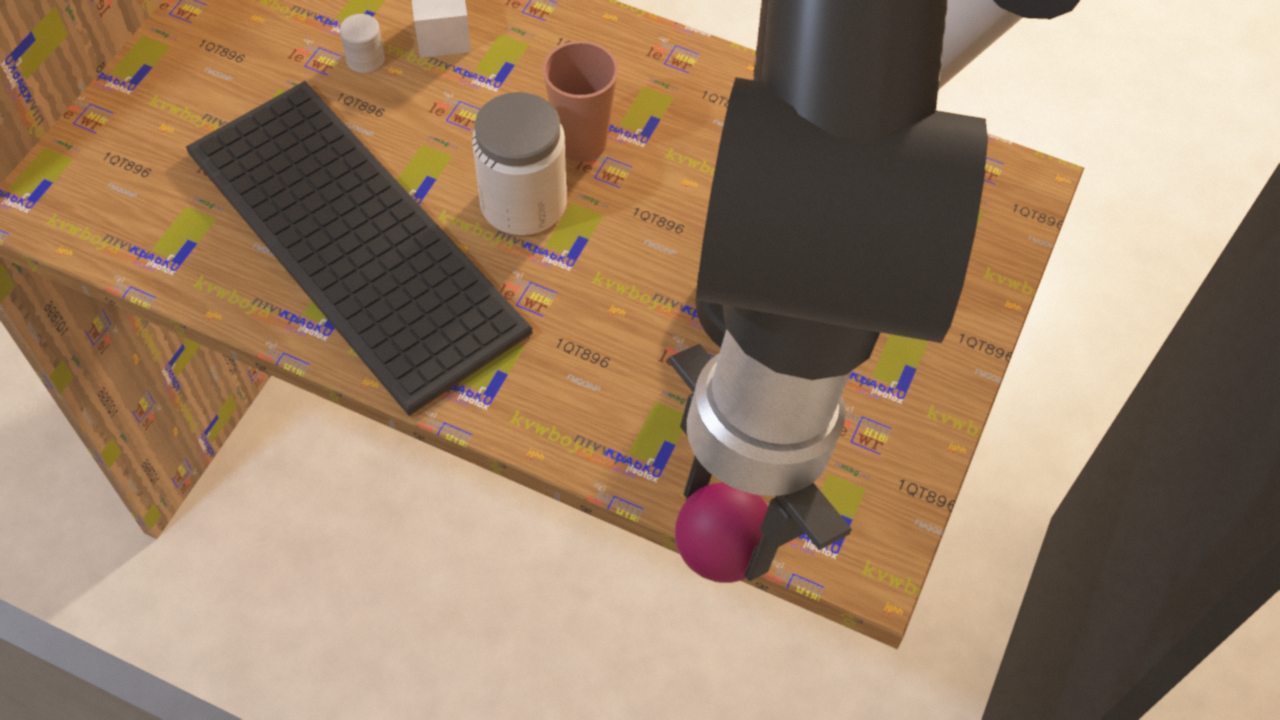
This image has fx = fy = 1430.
Compute the depth of the ball near (x=719, y=531) in camera coordinates. A rough figure will do.
78 cm
Which is more close to camera, the cylinder near (x=362, y=43) or the spot at pixel (x=388, y=441)?
The cylinder near (x=362, y=43)
Looking at this photo, what's the depth of the keyboard near (x=360, y=246)? A rough figure will do.
126 cm
farther from camera: the spot at pixel (x=821, y=251) or the spot at pixel (x=506, y=221)?
The spot at pixel (x=506, y=221)
What is the distance between the camera and the jar near (x=520, y=163)? A rough figure will do.
120 cm
Tell me the distance from the camera to the spot at pixel (x=328, y=375). A rough figure will do.
121 cm
From the camera, how far is the spot at pixel (x=633, y=259)? A rough figure will do.
128 cm
Next, the distance between the ball near (x=719, y=531) and the keyboard near (x=360, y=246). A rough figure will do.
60 cm
